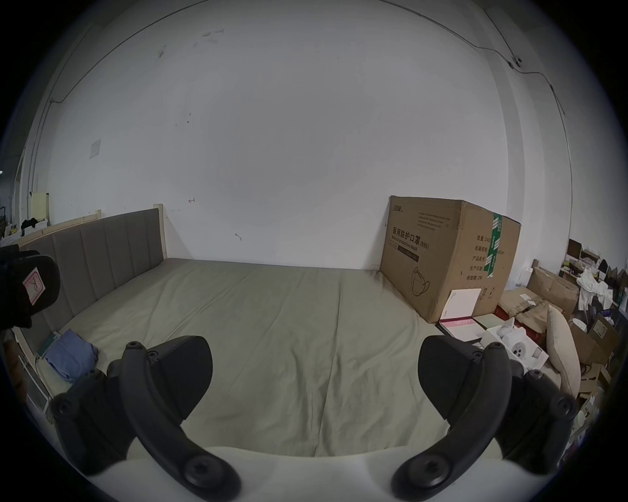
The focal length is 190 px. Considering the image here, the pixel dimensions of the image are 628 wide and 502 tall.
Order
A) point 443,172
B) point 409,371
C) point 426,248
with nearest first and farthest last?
point 409,371
point 426,248
point 443,172

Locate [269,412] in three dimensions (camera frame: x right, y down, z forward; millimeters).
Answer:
(-94, 337, 285)

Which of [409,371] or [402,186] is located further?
[402,186]

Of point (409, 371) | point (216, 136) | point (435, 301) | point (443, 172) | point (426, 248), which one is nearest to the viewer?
point (409, 371)

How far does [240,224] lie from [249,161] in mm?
382

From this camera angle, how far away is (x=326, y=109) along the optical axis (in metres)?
0.89

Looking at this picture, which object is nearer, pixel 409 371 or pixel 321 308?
pixel 409 371

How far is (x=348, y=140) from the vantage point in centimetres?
95.7

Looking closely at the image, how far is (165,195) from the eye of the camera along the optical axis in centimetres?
95.9

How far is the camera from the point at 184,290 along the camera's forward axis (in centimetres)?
69.9

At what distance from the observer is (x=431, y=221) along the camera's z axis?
2.230ft

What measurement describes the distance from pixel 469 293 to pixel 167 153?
187.9cm

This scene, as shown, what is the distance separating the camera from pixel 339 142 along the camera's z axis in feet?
3.15

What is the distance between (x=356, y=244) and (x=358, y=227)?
0.365 ft

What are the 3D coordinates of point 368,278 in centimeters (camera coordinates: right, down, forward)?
(31.3, 15.5, 103.5)

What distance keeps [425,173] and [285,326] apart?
47.87 inches

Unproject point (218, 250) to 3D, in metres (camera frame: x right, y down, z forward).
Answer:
(-0.612, -0.006, 1.096)

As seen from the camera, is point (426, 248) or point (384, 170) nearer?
point (426, 248)

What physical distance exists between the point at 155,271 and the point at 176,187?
0.56m

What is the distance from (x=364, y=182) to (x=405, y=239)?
0.41 meters

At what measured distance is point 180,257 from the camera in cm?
108.5

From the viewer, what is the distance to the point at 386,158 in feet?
3.26

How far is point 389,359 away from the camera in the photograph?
17.80 inches
